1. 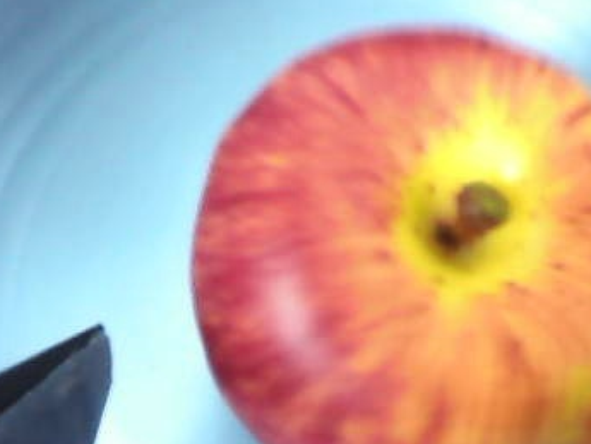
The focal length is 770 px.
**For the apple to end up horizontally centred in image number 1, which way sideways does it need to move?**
left

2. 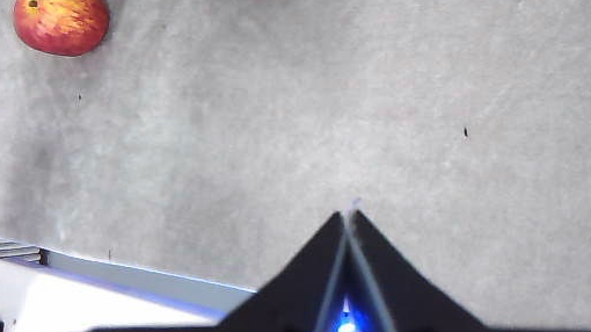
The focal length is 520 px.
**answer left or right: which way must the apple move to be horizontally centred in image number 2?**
right

